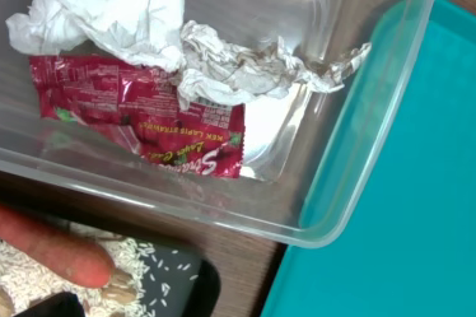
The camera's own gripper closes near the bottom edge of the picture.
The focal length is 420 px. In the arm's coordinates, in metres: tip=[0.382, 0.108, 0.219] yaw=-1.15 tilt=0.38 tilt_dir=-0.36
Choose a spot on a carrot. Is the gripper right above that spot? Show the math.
Carrot: at (75, 257)
Where the gripper would land: (204, 170)
Error right in the picture ≈ -0.083 m
Error up in the picture ≈ -0.058 m
Picture right, in the arm's axes = (cos(yaw), sin(yaw)) = (cos(-1.15), sin(-1.15)) = (0.408, -0.913)
Picture up, in the arm's axes = (-sin(yaw), cos(yaw)) = (0.913, 0.408)
Move = error right × picture right + error up × picture up = -0.083 × (0.408, -0.913) + (-0.058) × (0.913, 0.408) = (-0.087, 0.052) m
Target = tip + move = (0.382, 0.108) + (-0.087, 0.052) = (0.295, 0.160) m
Length of the move = √((-0.087)² + 0.052²) = 0.101 m
Lined up (within 0.02 m)? 0.101 ≥ 0.02, so no
